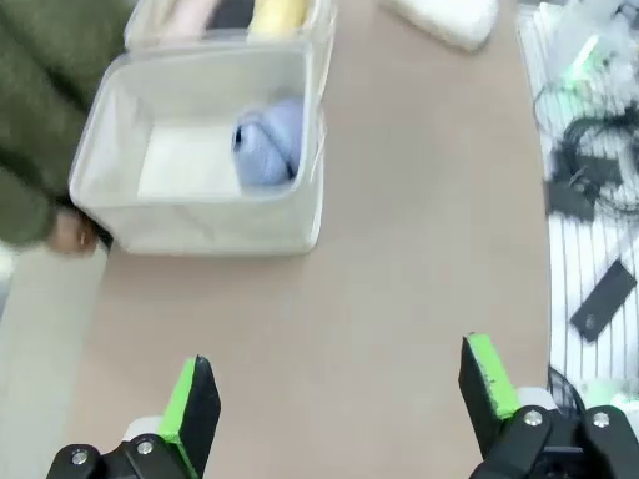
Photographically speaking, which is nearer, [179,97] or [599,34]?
[179,97]

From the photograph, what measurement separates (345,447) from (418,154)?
0.397m

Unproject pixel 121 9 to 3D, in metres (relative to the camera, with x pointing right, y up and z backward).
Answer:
(-0.312, 0.370, -0.611)

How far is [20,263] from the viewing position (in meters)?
1.634

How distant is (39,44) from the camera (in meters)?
0.509

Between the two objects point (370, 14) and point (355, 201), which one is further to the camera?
point (370, 14)

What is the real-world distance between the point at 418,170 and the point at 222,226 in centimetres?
27.7

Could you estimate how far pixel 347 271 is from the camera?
56.5 centimetres

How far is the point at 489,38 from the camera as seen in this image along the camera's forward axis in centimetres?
69.6

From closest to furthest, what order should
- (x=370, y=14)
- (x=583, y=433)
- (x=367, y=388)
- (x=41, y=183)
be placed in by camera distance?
1. (x=583, y=433)
2. (x=367, y=388)
3. (x=41, y=183)
4. (x=370, y=14)

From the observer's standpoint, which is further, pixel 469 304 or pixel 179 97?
pixel 179 97

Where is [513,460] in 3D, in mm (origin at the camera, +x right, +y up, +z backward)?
(42, -47, -82)

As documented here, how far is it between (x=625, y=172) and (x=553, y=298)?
12.54 inches

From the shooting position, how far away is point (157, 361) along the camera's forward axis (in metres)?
0.536

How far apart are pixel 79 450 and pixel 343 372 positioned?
446 millimetres

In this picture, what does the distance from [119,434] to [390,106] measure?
0.594 m

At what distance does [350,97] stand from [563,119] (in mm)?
466

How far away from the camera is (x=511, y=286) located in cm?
53.8

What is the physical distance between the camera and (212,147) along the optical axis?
647 millimetres

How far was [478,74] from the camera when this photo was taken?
66.6 centimetres

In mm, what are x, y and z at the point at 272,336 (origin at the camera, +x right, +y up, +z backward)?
(-56, -118, -540)

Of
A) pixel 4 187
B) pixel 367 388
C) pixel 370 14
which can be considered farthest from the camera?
pixel 370 14

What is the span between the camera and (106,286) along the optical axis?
22.90 inches
